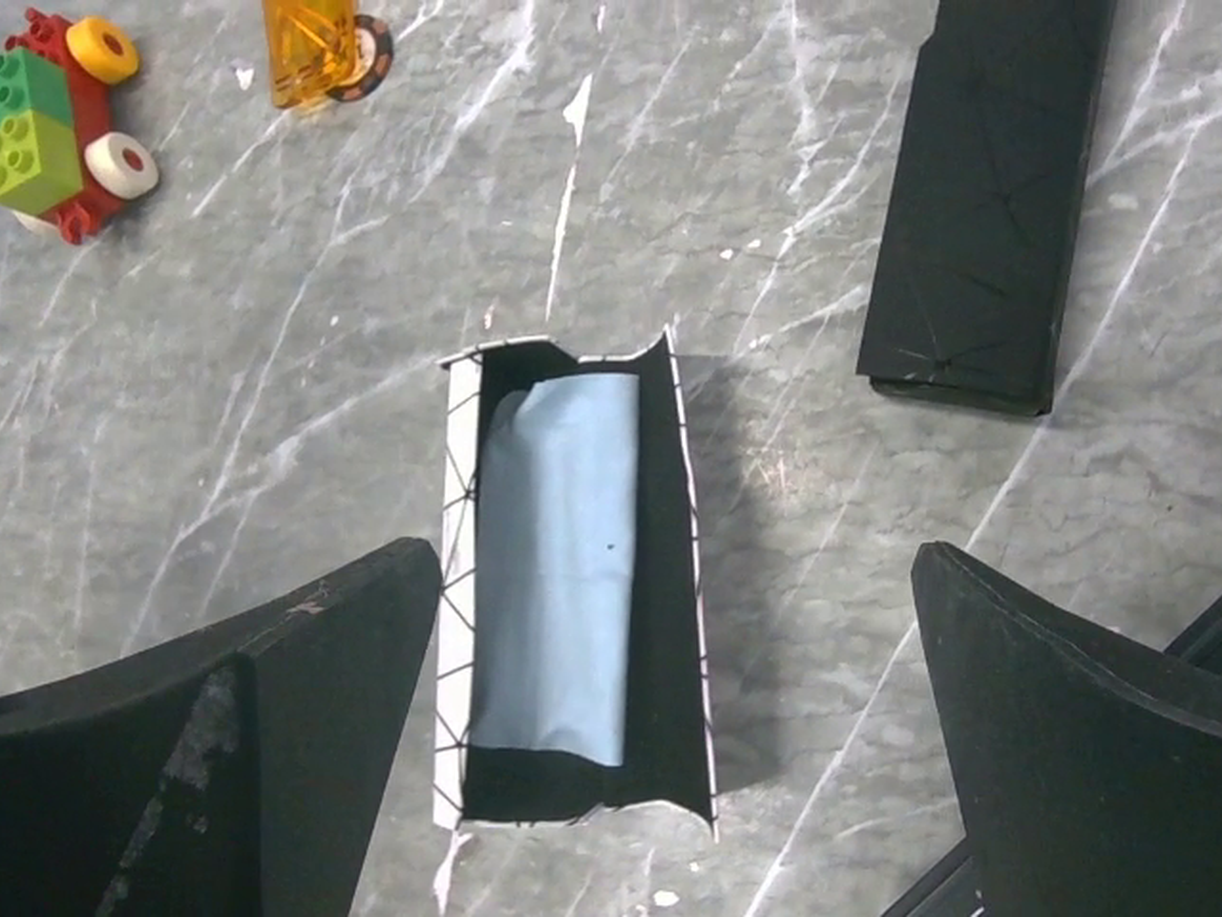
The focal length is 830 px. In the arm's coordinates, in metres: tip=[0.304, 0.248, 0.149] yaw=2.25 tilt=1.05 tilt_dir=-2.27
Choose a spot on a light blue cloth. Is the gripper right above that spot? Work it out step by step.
Light blue cloth: at (558, 476)
Where the gripper would land: (818, 568)
Offset right in the image: about -0.093 m
Offset up in the image: about 0.034 m
Image right, in the arm's axes = (cos(yaw), sin(yaw)) = (cos(2.25), sin(2.25)) = (-0.628, 0.778)
Image up, in the arm's axes = (-sin(yaw), cos(yaw)) = (-0.778, -0.628)
Move = offset right * image right + offset up * image up = -0.093 * (-0.628, 0.778) + 0.034 * (-0.778, -0.628) = (0.032, -0.094) m
Goal = tip + move = (0.304, 0.248) + (0.032, -0.094) = (0.336, 0.154) m
Distance to move = sqrt(0.032^2 + (-0.094)^2) = 0.099 m
Lined up (within 0.02 m)? 0.099 >= 0.02, so no
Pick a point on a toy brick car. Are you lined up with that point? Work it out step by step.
Toy brick car: at (63, 170)
Where the gripper would land: (818, 568)
Offset right in the image: about -0.319 m
Offset up in the image: about 0.174 m
Image right, in the arm's axes = (cos(yaw), sin(yaw)) = (cos(2.25), sin(2.25)) = (-0.628, 0.778)
Image up, in the arm's axes = (-sin(yaw), cos(yaw)) = (-0.778, -0.628)
Move = offset right * image right + offset up * image up = -0.319 * (-0.628, 0.778) + 0.174 * (-0.778, -0.628) = (0.065, -0.357) m
Goal = tip + move = (0.304, 0.248) + (0.065, -0.357) = (0.369, -0.109) m
Distance to move = sqrt(0.065^2 + (-0.357)^2) = 0.363 m
Lined up (within 0.02 m)? 0.363 >= 0.02, so no
